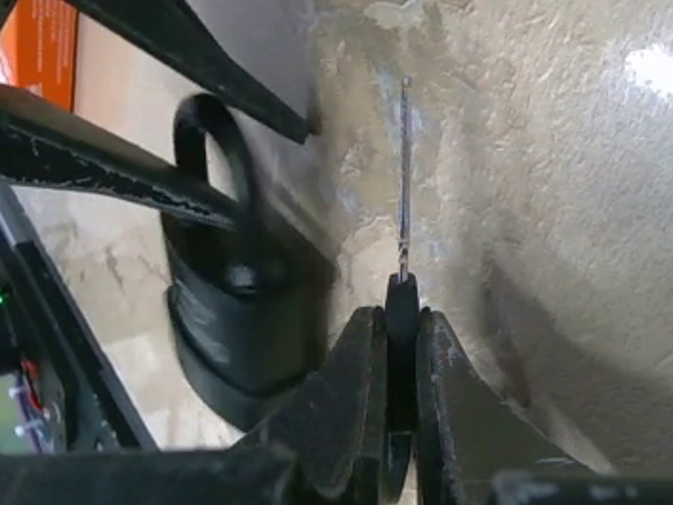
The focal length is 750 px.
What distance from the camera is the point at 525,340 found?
145 mm

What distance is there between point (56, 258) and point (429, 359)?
0.392m

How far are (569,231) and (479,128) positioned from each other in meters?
0.028

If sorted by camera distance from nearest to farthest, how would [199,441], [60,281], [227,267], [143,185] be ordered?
[143,185], [227,267], [199,441], [60,281]

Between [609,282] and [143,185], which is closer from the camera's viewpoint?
[609,282]

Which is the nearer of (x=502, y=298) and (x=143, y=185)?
(x=502, y=298)

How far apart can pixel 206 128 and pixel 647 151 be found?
4.80 inches

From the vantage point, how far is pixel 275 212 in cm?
21.9

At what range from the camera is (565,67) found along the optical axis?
0.403 ft

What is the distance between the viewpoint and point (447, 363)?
111mm

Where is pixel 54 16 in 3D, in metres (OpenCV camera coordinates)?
(-0.116, -0.098, 0.320)

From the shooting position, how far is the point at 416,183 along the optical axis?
16.3 centimetres

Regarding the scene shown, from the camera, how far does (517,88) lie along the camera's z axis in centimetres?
13.3

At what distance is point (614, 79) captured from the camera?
11.5 cm

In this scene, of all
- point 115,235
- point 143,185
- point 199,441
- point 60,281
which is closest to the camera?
point 143,185

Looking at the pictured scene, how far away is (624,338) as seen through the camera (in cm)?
12.5

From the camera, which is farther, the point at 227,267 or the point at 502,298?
the point at 227,267

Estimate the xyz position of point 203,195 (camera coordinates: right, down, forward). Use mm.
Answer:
(-31, -14, 182)

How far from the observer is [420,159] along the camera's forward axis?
160 mm

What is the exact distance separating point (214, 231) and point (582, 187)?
10.0cm

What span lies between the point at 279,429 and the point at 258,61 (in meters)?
0.140

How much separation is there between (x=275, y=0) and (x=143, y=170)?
0.059m

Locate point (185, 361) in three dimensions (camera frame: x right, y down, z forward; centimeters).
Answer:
(-4.2, 3.0, 21.6)
